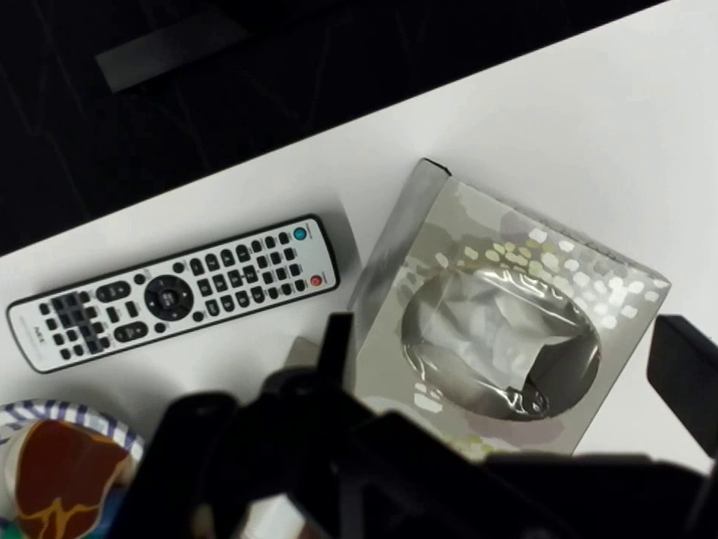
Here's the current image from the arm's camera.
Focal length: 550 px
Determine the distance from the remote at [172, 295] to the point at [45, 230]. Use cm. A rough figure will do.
93 centimeters
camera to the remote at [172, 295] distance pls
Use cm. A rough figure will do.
33 centimeters
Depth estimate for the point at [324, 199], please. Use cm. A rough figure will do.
34 centimeters
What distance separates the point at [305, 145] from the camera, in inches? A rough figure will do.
13 inches
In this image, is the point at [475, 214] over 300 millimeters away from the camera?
no
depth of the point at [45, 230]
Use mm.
1116 millimeters
